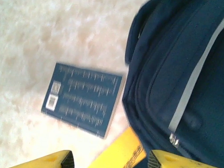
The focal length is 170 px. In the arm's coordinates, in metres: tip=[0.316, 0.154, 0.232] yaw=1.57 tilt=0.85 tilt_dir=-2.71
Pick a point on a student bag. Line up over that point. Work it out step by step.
Student bag: at (199, 73)
Where the gripper would land: (169, 150)
Gap right in the image ≈ 0.055 m
Gap up in the image ≈ 0.086 m
Image right, in the arm's axes = (cos(yaw), sin(yaw)) = (cos(1.57), sin(1.57)) = (0.001, 1.000)
Image up, in the arm's axes = (-sin(yaw), cos(yaw)) = (-1.000, 0.001)
Move = gap right × image right + gap up × image up = 0.055 × (0.001, 1.000) + 0.086 × (-1.000, 0.001) = (-0.086, 0.055) m
Goal = tip + move = (0.316, 0.154) + (-0.086, 0.055) = (0.230, 0.209) m
Length of the move = √((-0.086)² + 0.055²) = 0.102 m
Lined up to begin with (within 0.02 m)? 0.102 ≥ 0.02, so no
